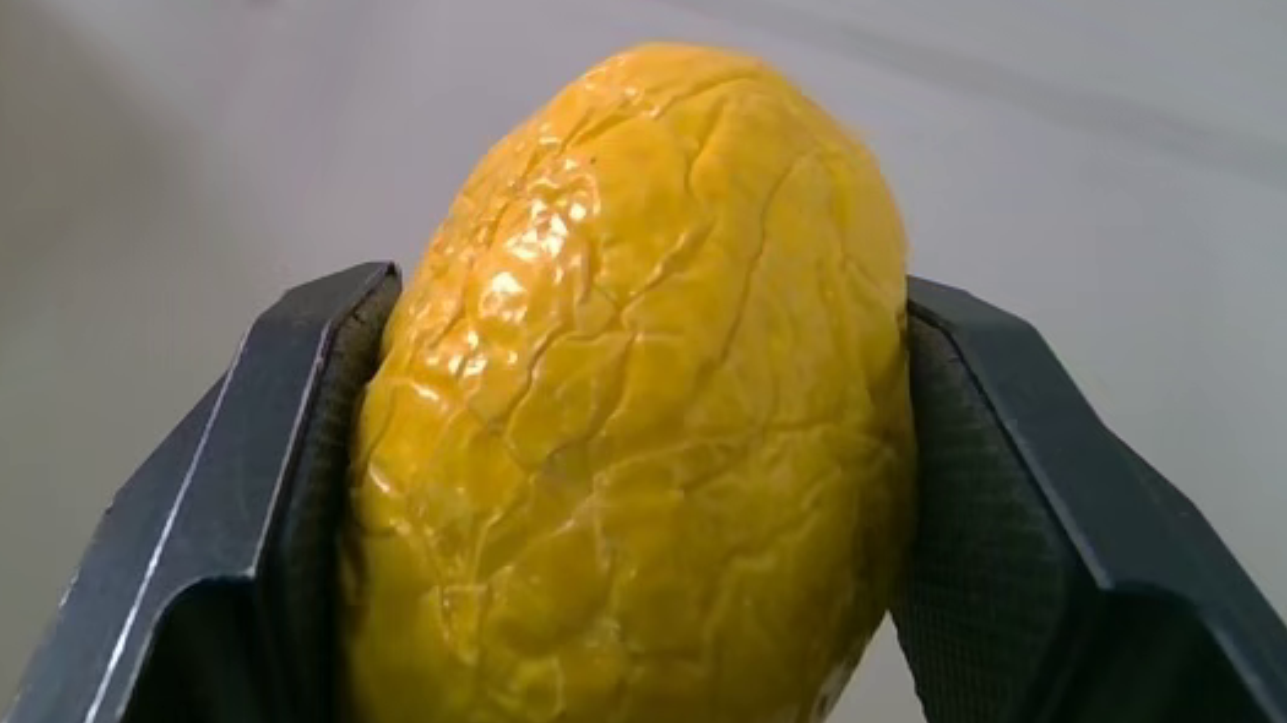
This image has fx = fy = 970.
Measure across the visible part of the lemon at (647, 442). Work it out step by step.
Real size ≈ 4.2 cm
Endpoints: (356, 442), (910, 442)
Apparent size = 910 - 356 = 554 px
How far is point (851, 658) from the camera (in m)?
0.069
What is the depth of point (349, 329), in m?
0.079
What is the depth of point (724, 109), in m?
0.079
